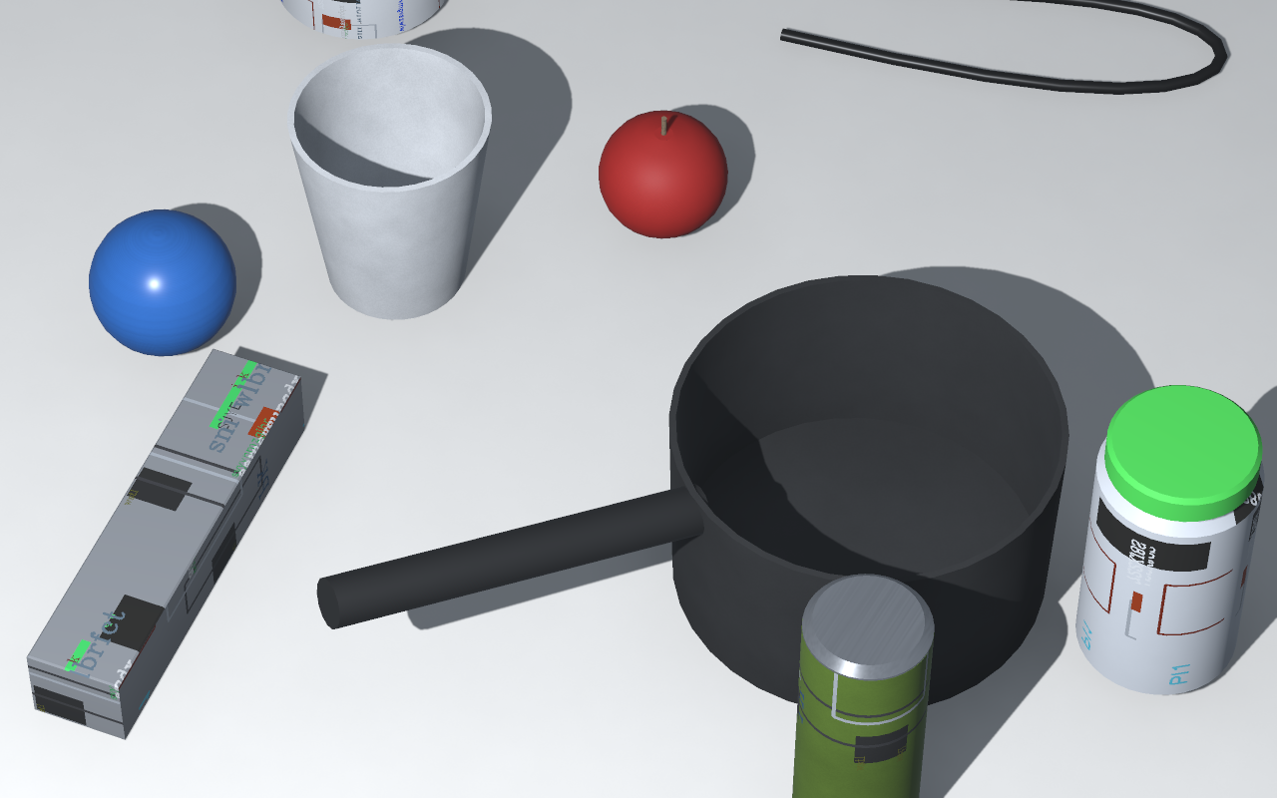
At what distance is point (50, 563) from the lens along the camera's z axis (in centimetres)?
204.4

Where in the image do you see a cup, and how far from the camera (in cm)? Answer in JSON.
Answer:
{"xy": [390, 144], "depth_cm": 214.2}

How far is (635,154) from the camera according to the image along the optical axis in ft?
7.00

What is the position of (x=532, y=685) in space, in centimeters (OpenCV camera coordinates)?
(-4.6, 12.3, 200.3)

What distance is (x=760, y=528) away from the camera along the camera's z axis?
205.4cm

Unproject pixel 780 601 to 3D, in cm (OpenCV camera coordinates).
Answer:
(5.9, 8.5, 194.6)

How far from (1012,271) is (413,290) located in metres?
0.28

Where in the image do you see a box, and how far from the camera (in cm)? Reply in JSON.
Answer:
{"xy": [167, 545], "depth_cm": 200.1}

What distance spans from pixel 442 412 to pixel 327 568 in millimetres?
101

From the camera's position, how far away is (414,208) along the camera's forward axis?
2062 mm

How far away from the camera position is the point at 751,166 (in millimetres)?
2199

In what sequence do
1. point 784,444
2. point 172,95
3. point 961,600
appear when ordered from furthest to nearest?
point 172,95 → point 784,444 → point 961,600

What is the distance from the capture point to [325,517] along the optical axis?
6.762 feet

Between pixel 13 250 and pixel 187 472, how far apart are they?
7.56 inches

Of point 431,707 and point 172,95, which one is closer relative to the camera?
point 431,707

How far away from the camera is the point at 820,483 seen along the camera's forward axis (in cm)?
207.0

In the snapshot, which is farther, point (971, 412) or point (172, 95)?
point (172, 95)

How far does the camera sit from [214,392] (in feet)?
6.75

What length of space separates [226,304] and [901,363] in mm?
305
